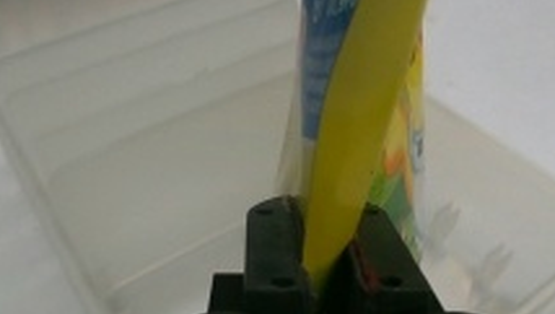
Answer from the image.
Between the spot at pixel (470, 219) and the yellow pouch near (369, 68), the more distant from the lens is the spot at pixel (470, 219).
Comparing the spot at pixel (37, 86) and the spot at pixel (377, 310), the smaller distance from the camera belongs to the spot at pixel (377, 310).
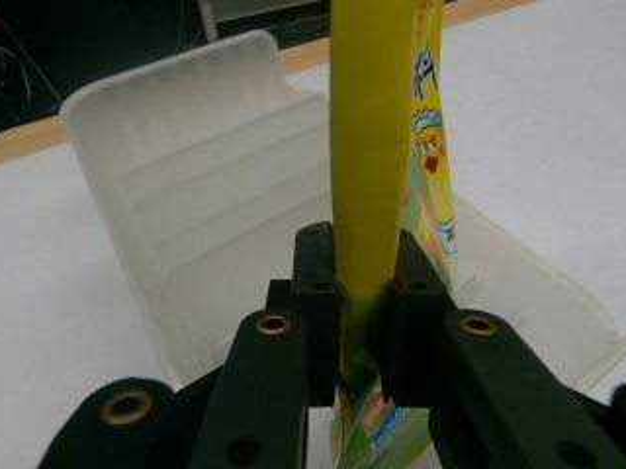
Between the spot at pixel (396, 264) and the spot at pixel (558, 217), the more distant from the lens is the spot at pixel (558, 217).
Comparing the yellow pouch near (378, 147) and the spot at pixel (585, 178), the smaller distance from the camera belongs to the yellow pouch near (378, 147).
